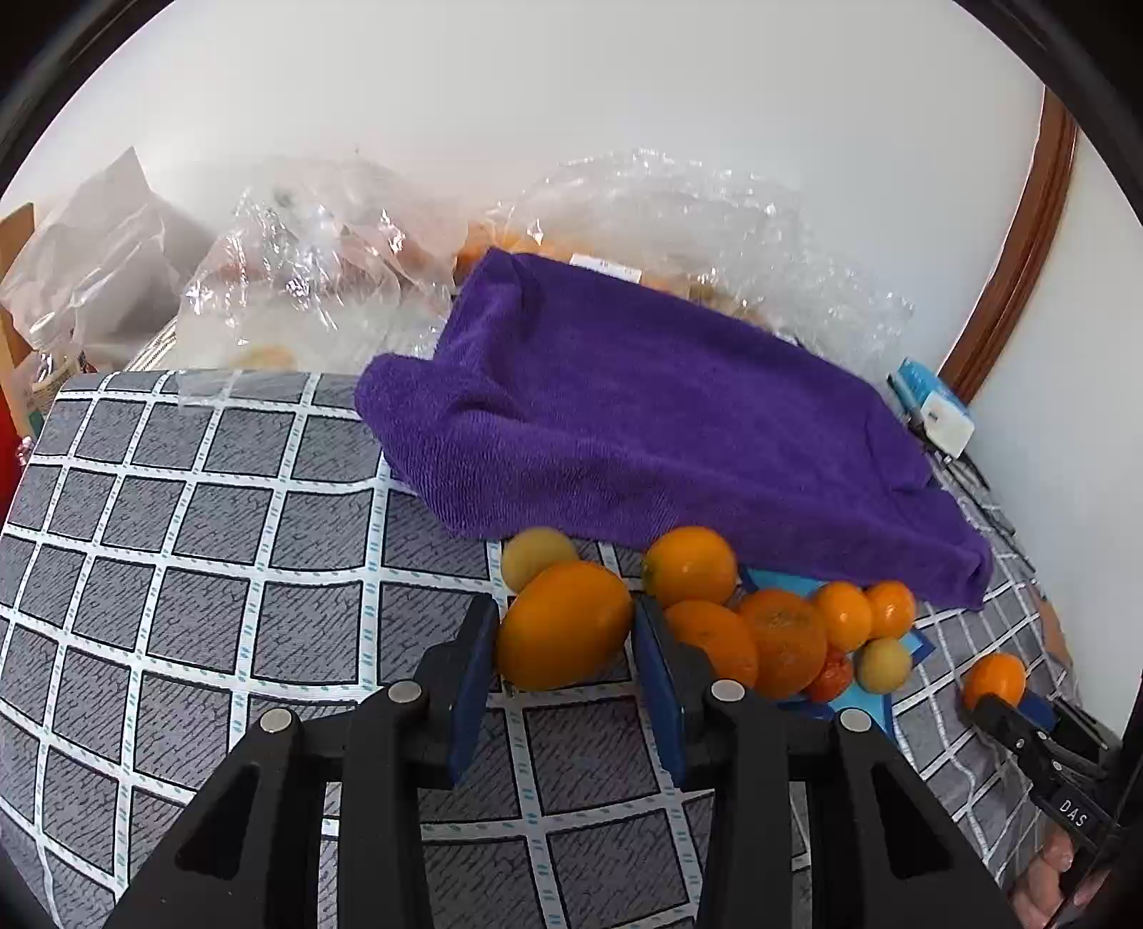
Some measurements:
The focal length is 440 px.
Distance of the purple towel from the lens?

Maybe 8.6 inches.

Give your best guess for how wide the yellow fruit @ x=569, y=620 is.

Approximately 1.6 inches.

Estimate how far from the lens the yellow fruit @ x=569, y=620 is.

I'd say 4.3 inches.

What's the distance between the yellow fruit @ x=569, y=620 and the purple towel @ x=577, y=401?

roughly 5.3 inches

